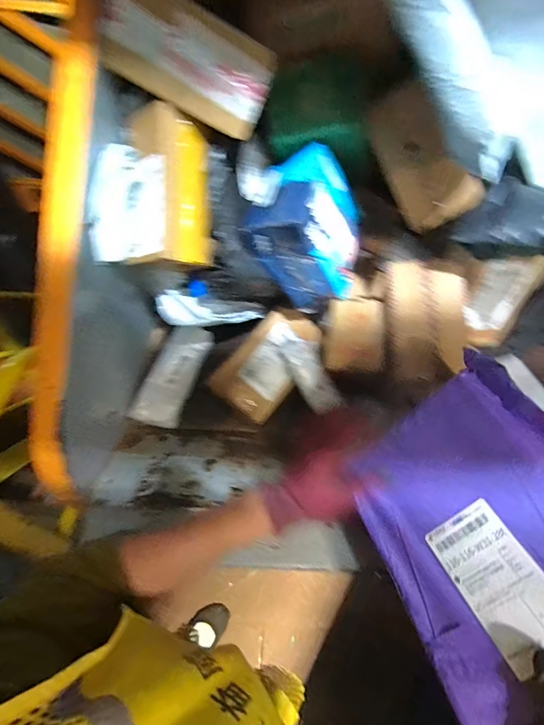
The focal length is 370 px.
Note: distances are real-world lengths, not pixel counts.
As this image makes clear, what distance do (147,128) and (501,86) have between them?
432 mm

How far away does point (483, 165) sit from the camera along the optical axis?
399 mm

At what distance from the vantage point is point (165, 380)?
690 mm

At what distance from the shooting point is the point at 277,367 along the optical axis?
66.1 centimetres

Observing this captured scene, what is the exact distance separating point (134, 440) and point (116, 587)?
1.045 ft

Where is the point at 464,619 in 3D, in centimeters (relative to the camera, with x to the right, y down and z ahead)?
(18.5, 24.7, 35.6)

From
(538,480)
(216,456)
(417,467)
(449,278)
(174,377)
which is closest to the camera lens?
(538,480)

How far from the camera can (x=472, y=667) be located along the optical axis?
0.339 meters

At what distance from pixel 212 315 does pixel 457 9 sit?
1.597ft

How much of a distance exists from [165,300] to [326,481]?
0.401m

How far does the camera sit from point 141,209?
517mm

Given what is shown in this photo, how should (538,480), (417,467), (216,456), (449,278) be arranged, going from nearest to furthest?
1. (538,480)
2. (417,467)
3. (449,278)
4. (216,456)

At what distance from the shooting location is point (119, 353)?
738 millimetres

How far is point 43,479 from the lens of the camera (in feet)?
1.483

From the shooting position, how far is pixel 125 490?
1.763 feet

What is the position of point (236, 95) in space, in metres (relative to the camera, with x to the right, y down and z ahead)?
(-0.046, -0.346, 0.480)

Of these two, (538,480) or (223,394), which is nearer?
(538,480)

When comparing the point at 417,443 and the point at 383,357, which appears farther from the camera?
the point at 383,357

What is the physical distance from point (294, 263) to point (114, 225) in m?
0.258

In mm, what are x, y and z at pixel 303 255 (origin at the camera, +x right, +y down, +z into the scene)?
(48, -162, 562)

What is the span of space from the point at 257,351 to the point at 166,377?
184mm

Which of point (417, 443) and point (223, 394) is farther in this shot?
point (223, 394)

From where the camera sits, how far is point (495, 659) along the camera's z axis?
0.331 meters
